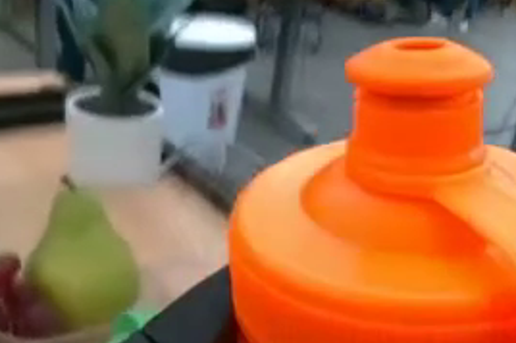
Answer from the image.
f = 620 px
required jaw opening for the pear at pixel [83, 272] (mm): 76
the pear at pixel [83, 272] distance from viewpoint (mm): 393
